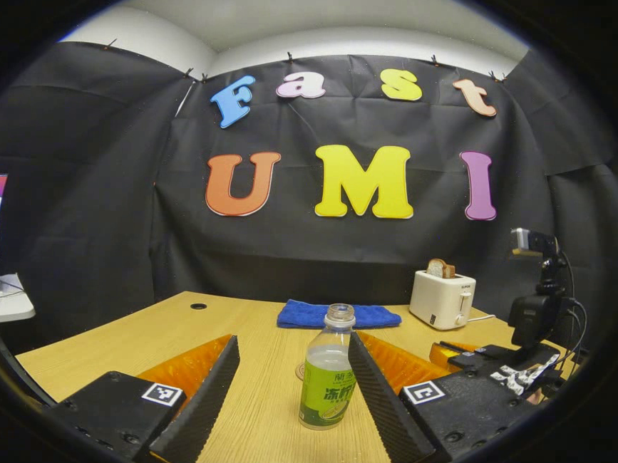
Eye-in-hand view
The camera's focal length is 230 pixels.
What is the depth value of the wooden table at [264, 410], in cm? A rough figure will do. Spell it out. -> Twenty-one centimetres.
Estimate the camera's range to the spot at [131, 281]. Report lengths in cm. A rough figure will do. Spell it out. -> Sixty-five centimetres.
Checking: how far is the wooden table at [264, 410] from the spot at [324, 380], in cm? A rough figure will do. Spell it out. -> Fifteen centimetres.
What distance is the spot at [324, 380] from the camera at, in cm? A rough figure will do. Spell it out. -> Sixteen centimetres.
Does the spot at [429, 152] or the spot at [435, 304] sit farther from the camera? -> The spot at [429, 152].
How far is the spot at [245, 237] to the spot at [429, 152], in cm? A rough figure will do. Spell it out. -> Seventy-five centimetres.
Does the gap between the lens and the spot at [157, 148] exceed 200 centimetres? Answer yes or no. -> No.
